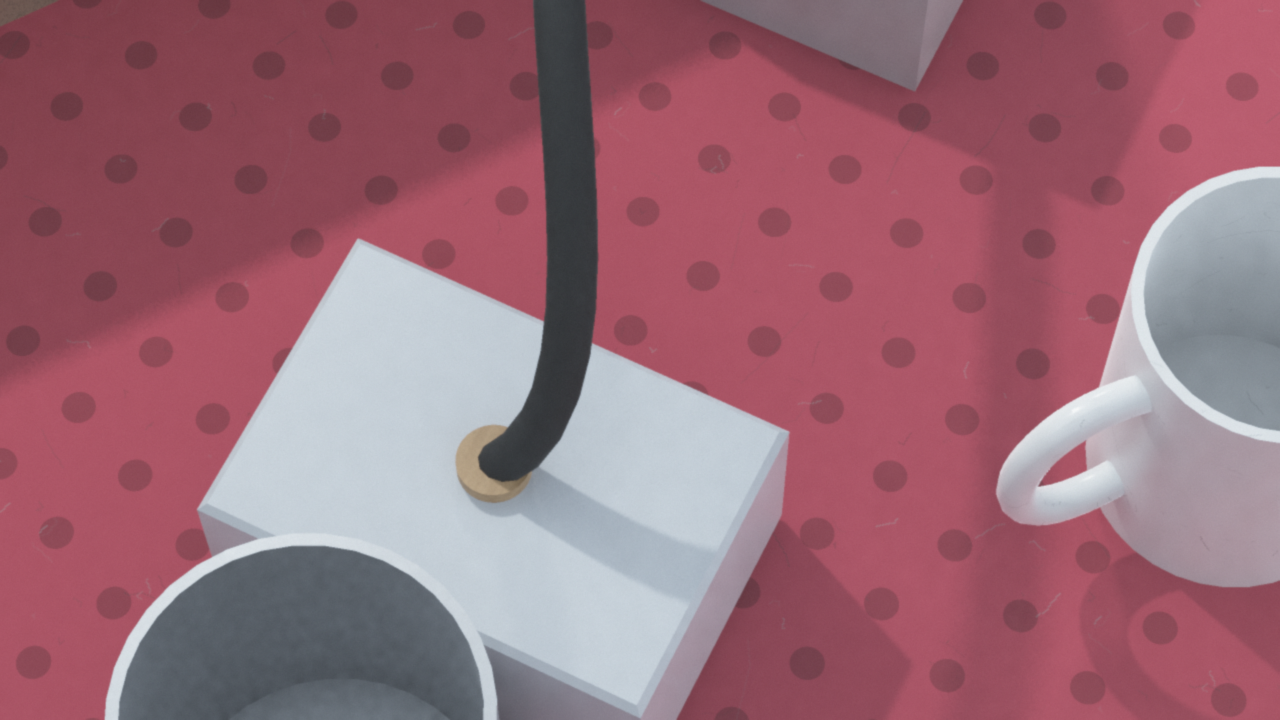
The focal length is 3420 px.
Estimate the distance from the camera to pixel (x=1015, y=651). Answer in a sentence.
=> The picture puts pixel (x=1015, y=651) at a depth of 89.8 centimetres.
how far the mug seen at (x=1160, y=435) from pixel (x=660, y=671)
Answer in a sentence.
=> Pixel (x=660, y=671) lies at a distance from the mug seen at (x=1160, y=435) of about 13.7 centimetres.
how far away is the mug seen at (x=1160, y=435) from the camera in this shot
Answer in a sentence.
=> The distance from the camera to the mug seen at (x=1160, y=435) is 84.7 centimetres.
Give me the range from the camera to pixel (x=660, y=671). Answer in a sentence.
=> Measured from the camera, pixel (x=660, y=671) is 83.4 centimetres away.
Give the depth of pixel (x=631, y=305) relative to the camera. Answer in a sentence.
=> Pixel (x=631, y=305) lies at roughly 94.0 centimetres from the camera.
Range to pixel (x=113, y=220)? Answer in a sentence.
=> The distance from the camera to pixel (x=113, y=220) is 95.2 centimetres.
camera to pixel (x=39, y=403) distance pls
Answer in a sentence.
=> Seen from the camera, pixel (x=39, y=403) lies at a depth of 92.8 centimetres.
Tell me how far it is between pixel (x=1142, y=288) and pixel (x=631, y=305). Answer in a sentence.
=> Pixel (x=1142, y=288) and pixel (x=631, y=305) sit about 16.3 centimetres from each other.
